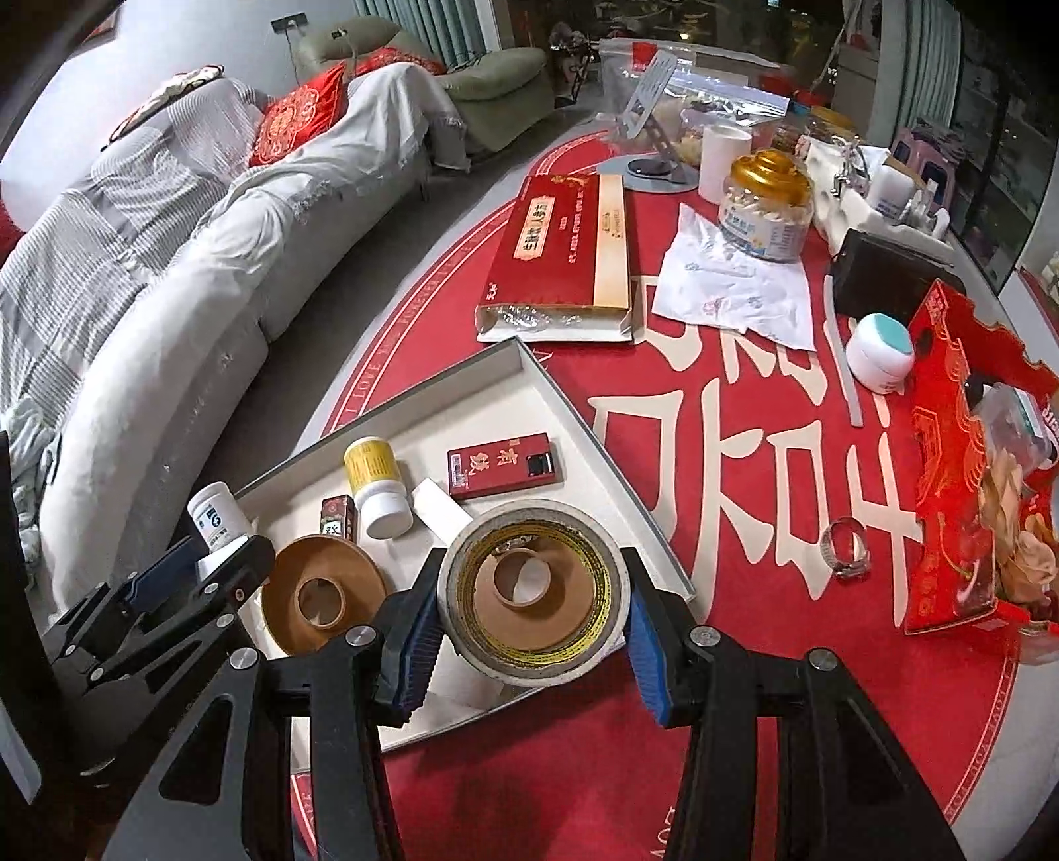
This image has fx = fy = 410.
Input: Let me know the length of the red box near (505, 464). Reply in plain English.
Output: Probably 6.8 centimeters.
